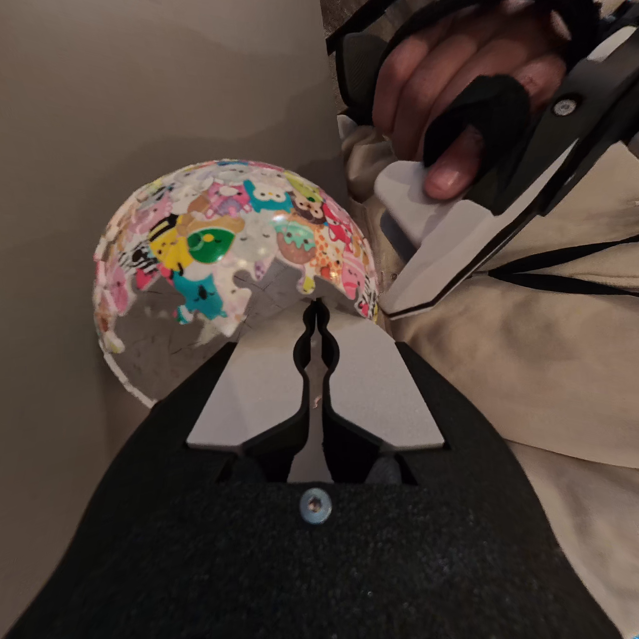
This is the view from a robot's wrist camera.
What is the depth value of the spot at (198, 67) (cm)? about 18 cm
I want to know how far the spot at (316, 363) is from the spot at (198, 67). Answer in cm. about 22 cm
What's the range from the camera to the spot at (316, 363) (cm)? about 14 cm
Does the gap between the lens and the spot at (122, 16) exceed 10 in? no
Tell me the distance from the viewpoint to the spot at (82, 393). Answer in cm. about 14 cm
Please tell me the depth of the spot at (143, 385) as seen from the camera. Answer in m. about 0.10 m
